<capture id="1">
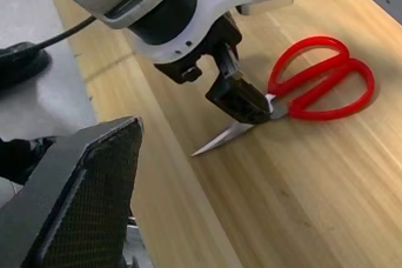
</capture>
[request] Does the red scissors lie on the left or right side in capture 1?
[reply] right
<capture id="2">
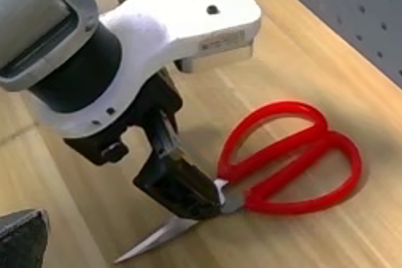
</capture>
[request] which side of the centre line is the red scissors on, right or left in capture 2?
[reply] right
